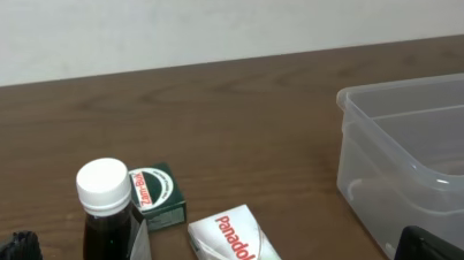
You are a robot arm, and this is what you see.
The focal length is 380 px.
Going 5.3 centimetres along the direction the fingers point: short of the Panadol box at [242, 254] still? yes
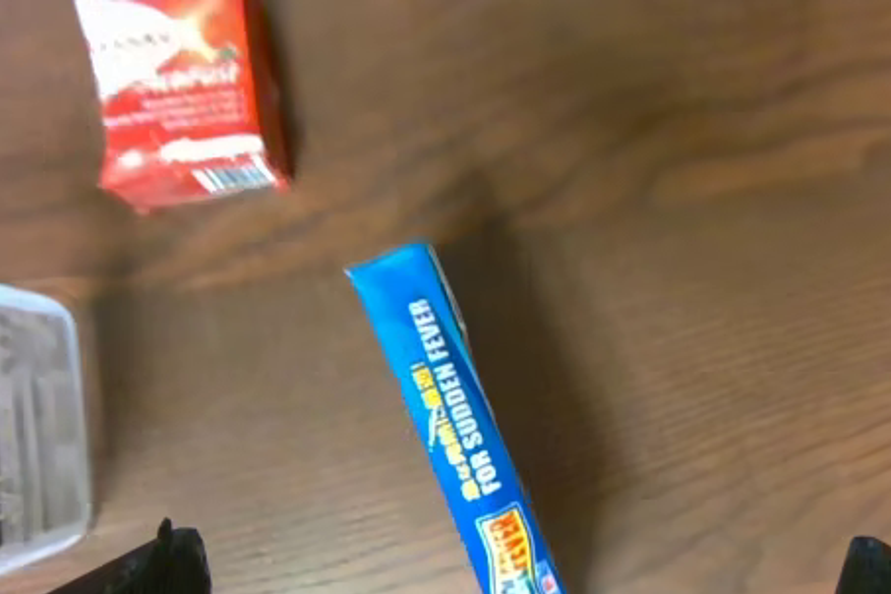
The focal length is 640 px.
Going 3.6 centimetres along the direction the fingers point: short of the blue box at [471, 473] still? yes
